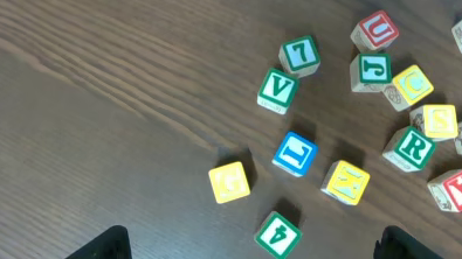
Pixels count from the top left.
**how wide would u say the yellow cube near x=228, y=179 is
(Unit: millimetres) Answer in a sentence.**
To grasp the yellow cube near x=228, y=179, the gripper must open about 30 millimetres.

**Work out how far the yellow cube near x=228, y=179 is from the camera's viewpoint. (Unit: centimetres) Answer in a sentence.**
The yellow cube near x=228, y=179 has a depth from the camera of 33.2 centimetres.

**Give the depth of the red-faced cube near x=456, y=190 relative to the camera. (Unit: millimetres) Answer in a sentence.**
The camera sees the red-faced cube near x=456, y=190 at a depth of 332 millimetres.

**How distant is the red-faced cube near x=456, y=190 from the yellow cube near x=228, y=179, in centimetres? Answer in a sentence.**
The distance separating the yellow cube near x=228, y=179 and the red-faced cube near x=456, y=190 is roughly 20.0 centimetres.

